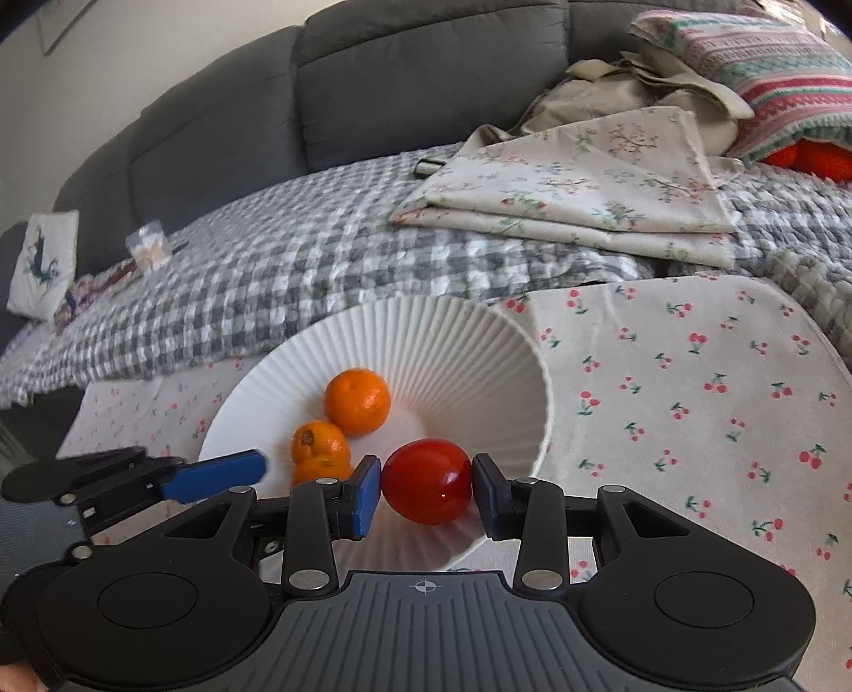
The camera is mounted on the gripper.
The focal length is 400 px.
Prompt: Which of the orange seen at (356, 402) or the red tomato seen at (427, 474) could a straight wire from the camera reach using the shorter length?
Response: The red tomato.

Prompt: With +z pointing forward from the camera, does the orange seen at (356, 402) have the lesser z coordinate compared with the red tomato seen at (427, 474)?
Response: No.

